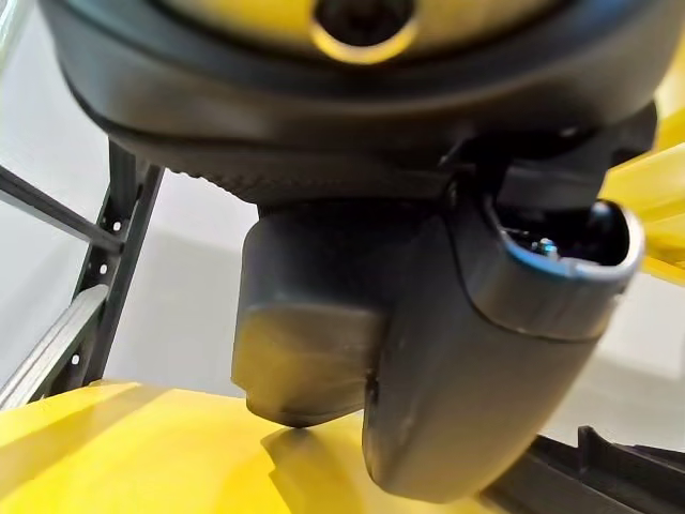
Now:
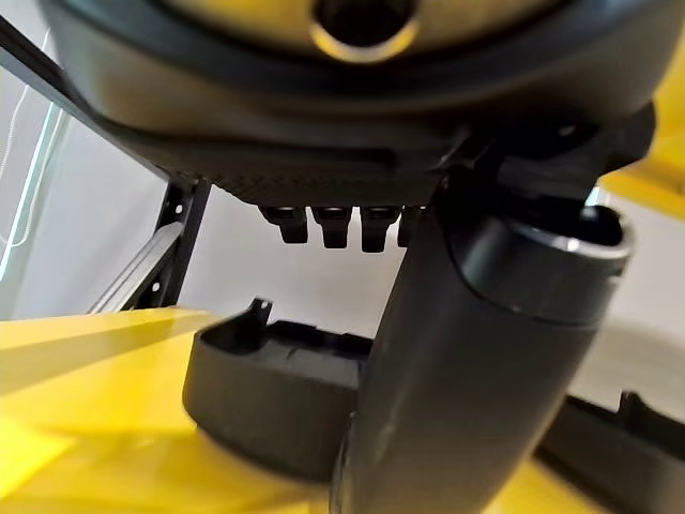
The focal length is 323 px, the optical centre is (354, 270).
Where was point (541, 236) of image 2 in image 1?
on the gripper
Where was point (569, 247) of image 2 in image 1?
moved
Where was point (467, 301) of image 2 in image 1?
on the gripper
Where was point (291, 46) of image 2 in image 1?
on the gripper
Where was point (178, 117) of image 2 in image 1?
on the gripper
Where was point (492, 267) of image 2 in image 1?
on the gripper
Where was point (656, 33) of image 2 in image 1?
on the gripper
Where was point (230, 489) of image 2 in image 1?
out of view
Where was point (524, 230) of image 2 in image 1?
on the gripper
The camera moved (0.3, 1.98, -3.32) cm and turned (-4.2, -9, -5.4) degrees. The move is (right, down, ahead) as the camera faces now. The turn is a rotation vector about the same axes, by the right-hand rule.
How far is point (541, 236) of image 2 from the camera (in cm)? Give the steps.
Same point in image 1: it moves with the camera, so can't triangulate
Estimated depth ≈ 5.0 cm
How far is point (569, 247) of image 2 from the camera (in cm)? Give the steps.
Same point in image 1: it moved, so can't triangulate
Estimated depth ≈ 4.9 cm
